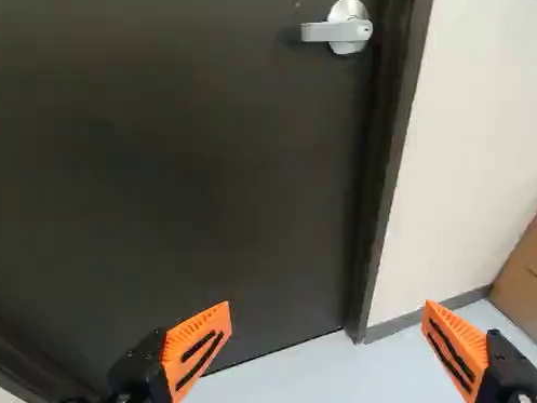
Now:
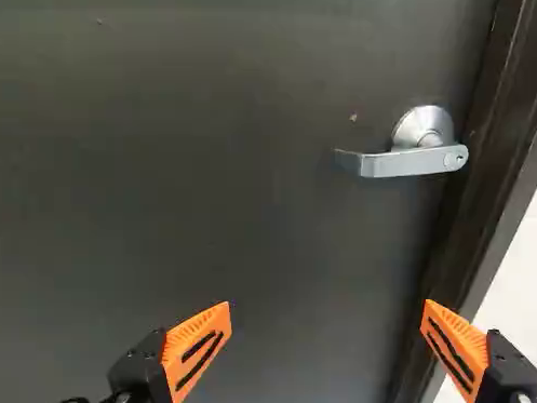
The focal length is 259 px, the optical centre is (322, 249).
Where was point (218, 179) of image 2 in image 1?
[205, 49]
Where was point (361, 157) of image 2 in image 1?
[302, 25]
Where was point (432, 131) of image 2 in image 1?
[354, 16]
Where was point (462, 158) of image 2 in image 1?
[368, 31]
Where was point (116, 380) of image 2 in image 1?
on the gripper
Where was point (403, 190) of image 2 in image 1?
[340, 70]
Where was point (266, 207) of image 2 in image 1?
[240, 77]
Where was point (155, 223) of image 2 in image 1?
[161, 83]
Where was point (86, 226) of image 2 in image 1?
[114, 84]
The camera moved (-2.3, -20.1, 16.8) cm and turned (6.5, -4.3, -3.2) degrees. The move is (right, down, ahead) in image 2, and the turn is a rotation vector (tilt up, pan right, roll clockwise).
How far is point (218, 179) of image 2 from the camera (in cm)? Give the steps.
Same point in image 1: (205, 49)
Lens distortion: small
Without the rotation = (205, 49) rotated by (-6.5, 4.3, 3.2) degrees = (245, 92)
Shift in y = 92 - 179 = -87 px
Pixels from centre = 92 - 249 = -157 px
Depth = (focal length × move down - pixels from centre × move ahead) / shift = (259 × (-20.1) - (-157) × 16.8) / (-87) = (-5205.9 - (-2637.6)) / (-87) = -2568.3 / (-87) = 29.5 cm
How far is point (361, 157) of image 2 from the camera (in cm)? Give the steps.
Same point in image 1: (302, 25)
Lens distortion: small
Without the rotation = (302, 25) rotated by (-6.5, 4.3, 3.2) degrees = (333, 72)
Shift in y = 72 - 157 = -85 px
Pixels from centre = 72 - 249 = -177 px
Depth = (focal length × move down - pixels from centre × move ahead) / shift = (259 × (-20.1) - (-177) × 16.8) / (-85) = (-5205.9 - (-2973.6)) / (-85) = -2232.3 / (-85) = 26.3 cm
